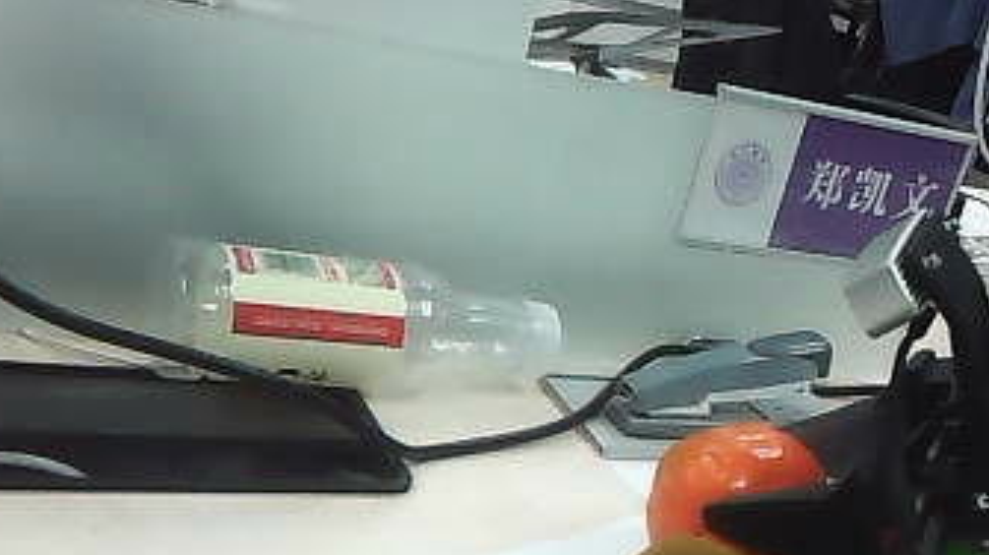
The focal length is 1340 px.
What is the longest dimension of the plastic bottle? Around 19.6 cm
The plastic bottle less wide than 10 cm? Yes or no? Yes
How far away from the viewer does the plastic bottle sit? Around 62.9 cm
